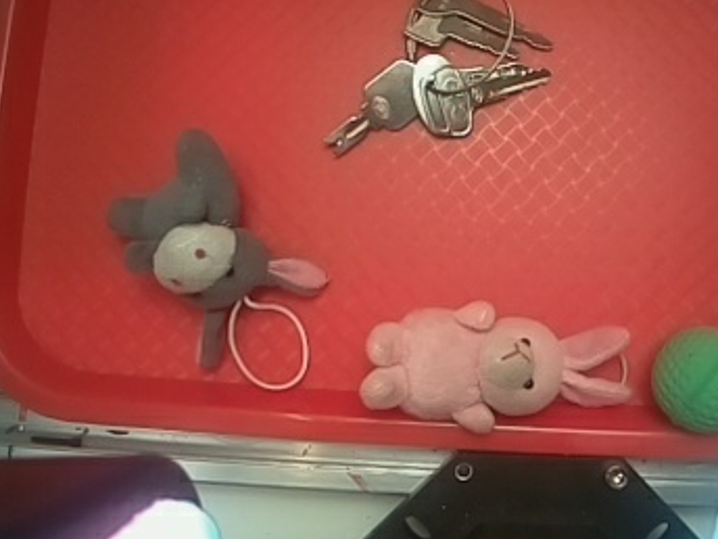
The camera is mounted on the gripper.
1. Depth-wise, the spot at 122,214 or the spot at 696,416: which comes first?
spot at 696,416
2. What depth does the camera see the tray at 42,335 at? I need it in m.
0.320
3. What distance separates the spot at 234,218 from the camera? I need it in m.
0.288
